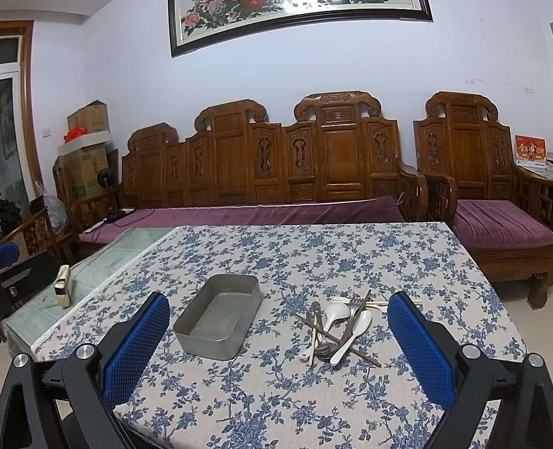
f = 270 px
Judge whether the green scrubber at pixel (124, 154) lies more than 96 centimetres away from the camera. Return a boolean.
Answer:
No green scrubber in view
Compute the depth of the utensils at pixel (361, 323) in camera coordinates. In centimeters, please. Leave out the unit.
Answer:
47.4
